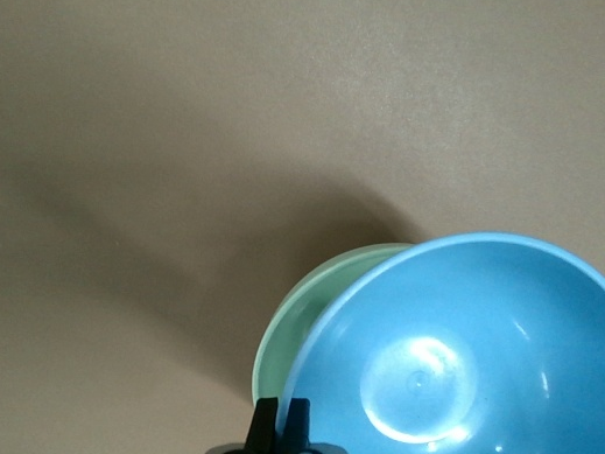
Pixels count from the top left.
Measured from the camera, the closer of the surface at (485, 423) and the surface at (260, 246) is the surface at (485, 423).
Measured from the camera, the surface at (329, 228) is 24 centimetres away.
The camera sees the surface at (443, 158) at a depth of 24 centimetres.
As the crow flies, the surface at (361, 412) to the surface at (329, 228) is 10 centimetres.
